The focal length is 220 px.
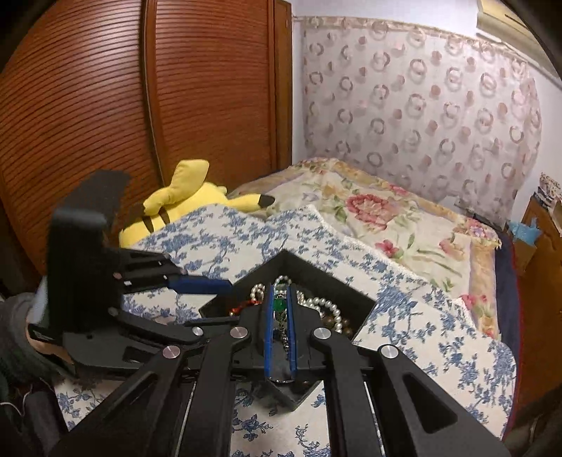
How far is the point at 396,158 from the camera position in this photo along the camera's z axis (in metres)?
1.640

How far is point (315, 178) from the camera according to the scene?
45.50 inches

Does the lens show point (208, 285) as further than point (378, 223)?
No

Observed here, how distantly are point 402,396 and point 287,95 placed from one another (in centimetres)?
219.7

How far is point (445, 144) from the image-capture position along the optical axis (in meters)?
1.271

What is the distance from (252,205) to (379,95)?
162.4 centimetres

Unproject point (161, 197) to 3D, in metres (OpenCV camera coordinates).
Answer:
(-0.347, -0.115, 0.558)

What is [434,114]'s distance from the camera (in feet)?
3.955

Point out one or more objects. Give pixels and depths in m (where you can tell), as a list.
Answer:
- black open box (355, 299): 0.213 m
- green-bead chain necklace (280, 305)
- wooden slatted door (105, 105)
- yellow plush toy (183, 204): 0.626 m

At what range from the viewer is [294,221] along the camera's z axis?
0.717 meters

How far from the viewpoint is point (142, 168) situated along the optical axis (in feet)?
2.367

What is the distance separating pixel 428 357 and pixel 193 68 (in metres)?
1.104

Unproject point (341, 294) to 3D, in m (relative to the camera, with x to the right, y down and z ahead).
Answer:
(0.067, 0.062, 0.224)

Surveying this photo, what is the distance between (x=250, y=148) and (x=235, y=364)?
3.902 feet

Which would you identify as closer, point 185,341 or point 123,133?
point 185,341

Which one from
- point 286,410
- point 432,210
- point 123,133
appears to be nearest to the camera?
point 286,410

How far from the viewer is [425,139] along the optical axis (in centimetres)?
137.4

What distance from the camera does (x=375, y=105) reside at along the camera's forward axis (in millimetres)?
1498
